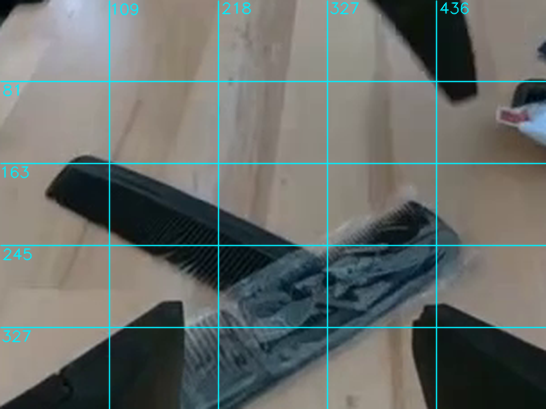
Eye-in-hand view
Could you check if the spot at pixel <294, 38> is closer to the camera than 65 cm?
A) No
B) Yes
B

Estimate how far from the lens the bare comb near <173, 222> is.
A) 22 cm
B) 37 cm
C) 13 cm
A

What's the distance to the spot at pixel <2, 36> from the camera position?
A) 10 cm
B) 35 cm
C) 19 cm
B

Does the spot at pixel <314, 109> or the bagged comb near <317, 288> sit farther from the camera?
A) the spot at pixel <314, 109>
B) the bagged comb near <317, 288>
A

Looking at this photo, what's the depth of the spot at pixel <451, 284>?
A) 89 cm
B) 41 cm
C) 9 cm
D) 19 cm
D

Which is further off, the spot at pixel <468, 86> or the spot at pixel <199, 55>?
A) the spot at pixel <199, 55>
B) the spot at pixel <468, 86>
A

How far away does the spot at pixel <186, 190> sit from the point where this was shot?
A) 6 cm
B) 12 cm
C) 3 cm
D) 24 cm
D

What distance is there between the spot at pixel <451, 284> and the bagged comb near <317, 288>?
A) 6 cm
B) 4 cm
B

